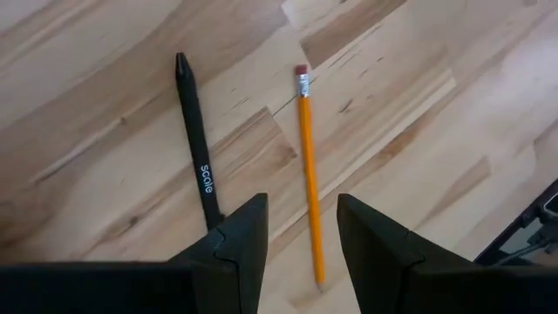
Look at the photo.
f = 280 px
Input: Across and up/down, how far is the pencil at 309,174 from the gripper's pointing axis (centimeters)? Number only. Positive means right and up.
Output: [1.0, -2.5]
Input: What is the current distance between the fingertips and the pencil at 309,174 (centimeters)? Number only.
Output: 9.6
